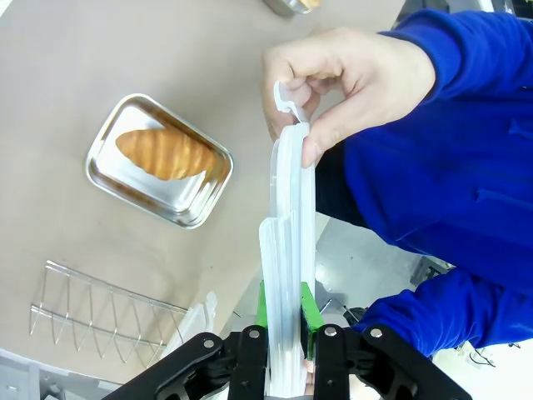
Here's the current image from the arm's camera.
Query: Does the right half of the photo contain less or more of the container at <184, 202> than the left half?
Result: less
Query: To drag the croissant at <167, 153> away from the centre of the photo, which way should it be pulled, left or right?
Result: left
